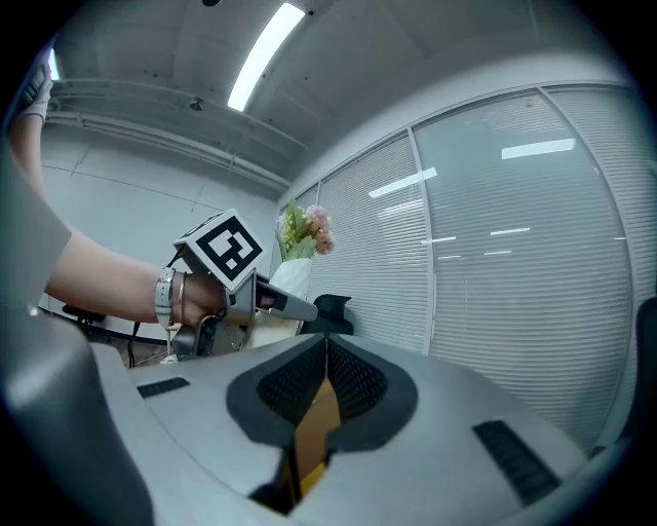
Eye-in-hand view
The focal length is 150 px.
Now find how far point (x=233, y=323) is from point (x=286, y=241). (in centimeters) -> about 16.6 cm
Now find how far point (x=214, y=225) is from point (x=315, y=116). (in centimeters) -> about 270.3 cm
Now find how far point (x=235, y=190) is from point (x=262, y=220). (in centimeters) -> about 67.5 cm
